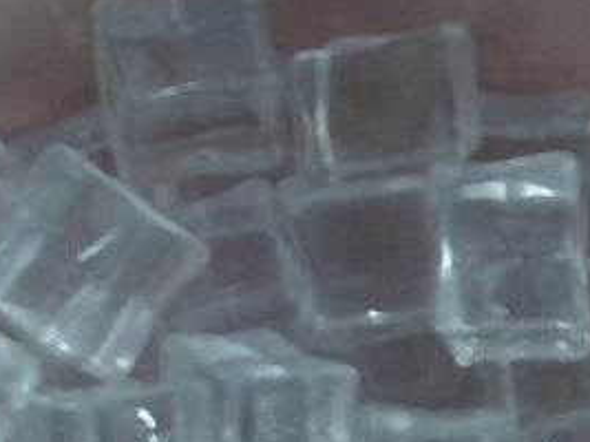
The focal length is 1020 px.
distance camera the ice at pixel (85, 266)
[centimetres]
14.2 cm
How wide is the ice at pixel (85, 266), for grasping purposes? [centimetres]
2.5 cm
